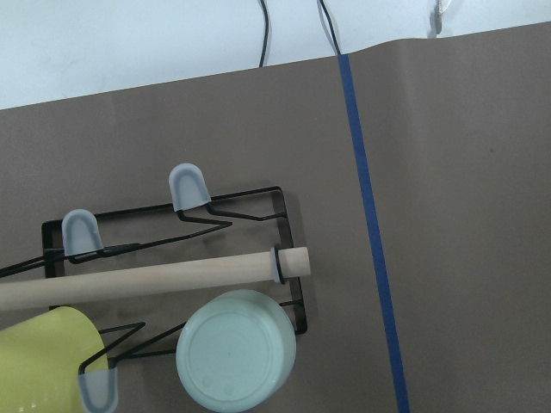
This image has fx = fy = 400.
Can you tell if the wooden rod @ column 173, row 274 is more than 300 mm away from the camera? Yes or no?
No
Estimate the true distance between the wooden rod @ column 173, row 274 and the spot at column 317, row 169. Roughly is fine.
215 mm
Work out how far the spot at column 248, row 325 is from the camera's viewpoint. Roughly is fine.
212 mm
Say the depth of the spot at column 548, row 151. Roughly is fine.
365 mm
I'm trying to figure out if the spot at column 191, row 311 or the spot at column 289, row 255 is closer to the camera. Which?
The spot at column 289, row 255
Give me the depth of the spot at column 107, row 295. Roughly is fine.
197 mm
